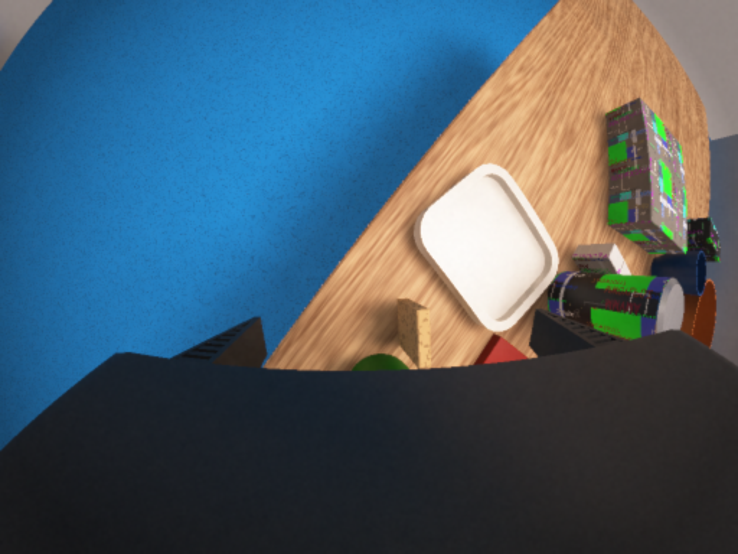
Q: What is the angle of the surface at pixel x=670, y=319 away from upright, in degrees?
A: 89°.
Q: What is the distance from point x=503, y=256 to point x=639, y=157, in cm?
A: 23 cm.
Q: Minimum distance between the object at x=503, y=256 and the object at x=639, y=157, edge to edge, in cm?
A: 12 cm.
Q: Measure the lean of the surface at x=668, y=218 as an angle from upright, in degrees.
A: 90°.
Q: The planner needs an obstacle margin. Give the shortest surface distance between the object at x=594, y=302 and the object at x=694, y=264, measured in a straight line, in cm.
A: 18 cm.
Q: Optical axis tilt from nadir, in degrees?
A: 8°.
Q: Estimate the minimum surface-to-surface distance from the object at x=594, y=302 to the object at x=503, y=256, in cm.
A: 1 cm.
